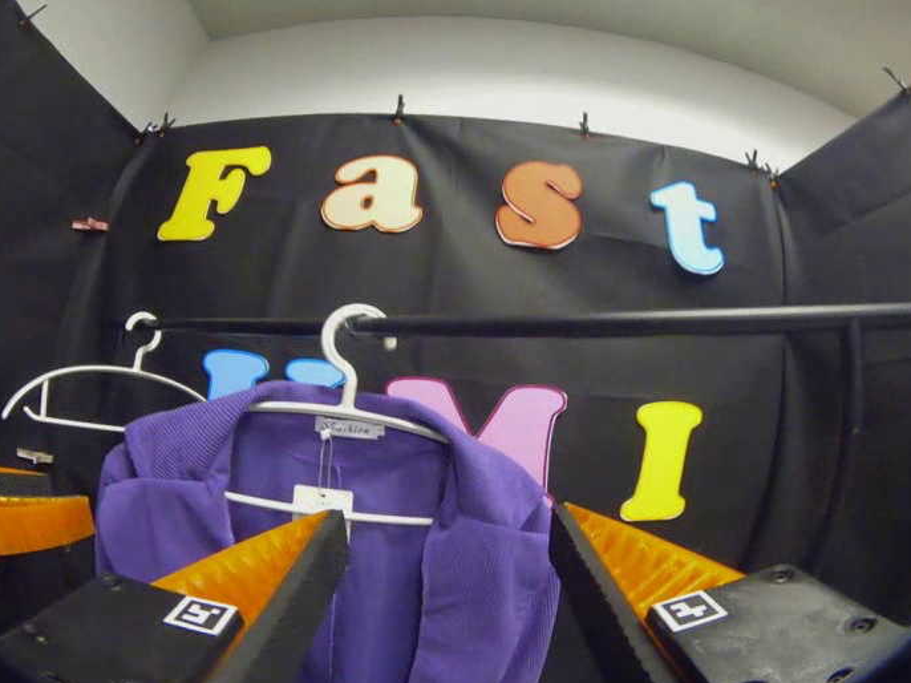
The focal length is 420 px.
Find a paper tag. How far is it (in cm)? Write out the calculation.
Pixel: (343, 428)
Edges: (314, 424), (383, 434)
Span in pixels = √((383 - 314)² + (434 - 424)²) = 70 px
Actual span ≈ 5.4 cm
Distance = focal length · actual span / span in pixels = 420 · 5.4 / 70 = 32.4 cm
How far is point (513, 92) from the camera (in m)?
1.487
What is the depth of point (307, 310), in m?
0.828
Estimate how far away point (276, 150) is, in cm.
95.6
